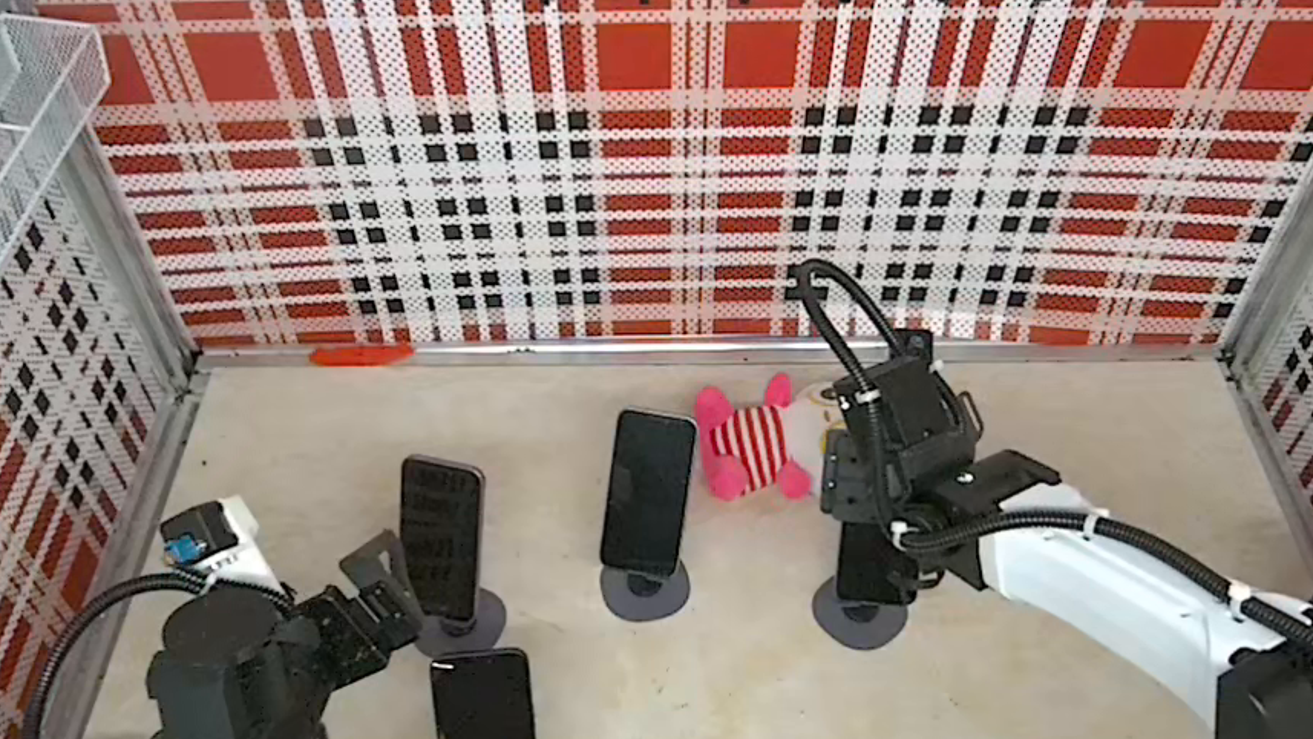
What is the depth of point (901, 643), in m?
1.008
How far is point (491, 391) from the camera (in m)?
1.205
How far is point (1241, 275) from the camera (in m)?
1.202
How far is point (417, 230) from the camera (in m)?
1.169
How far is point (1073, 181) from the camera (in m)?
1.129
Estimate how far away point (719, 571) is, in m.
1.058
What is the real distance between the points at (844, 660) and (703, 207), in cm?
47.9
